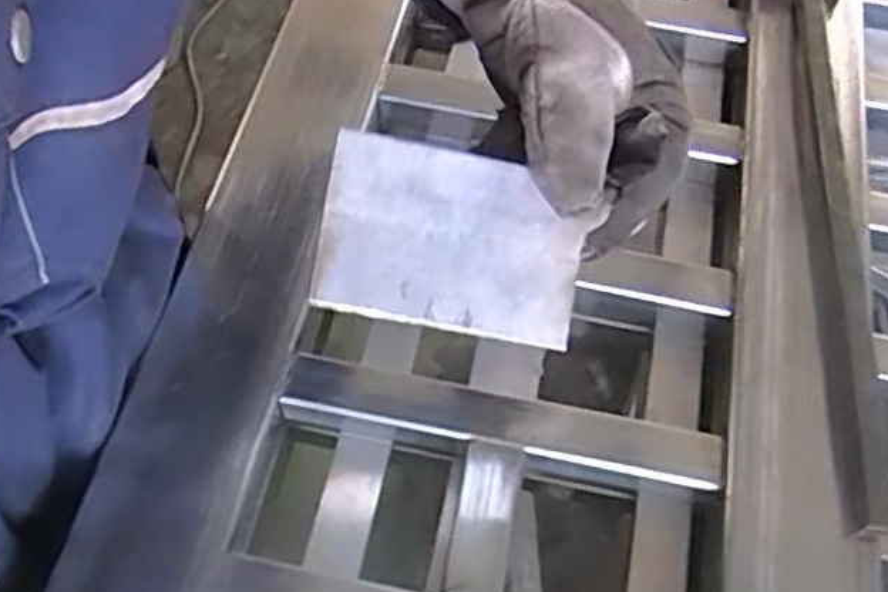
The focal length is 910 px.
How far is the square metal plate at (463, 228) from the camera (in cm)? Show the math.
Edge pixels: (322, 216), (580, 263)
Real span ≈ 10.4 cm
Span in the image = √((580 − 322)² + (263 − 216)²) = 262 px
Distance = focal length × real span ÷ span in the image = 910 × 10.4 ÷ 262 = 36.1 cm
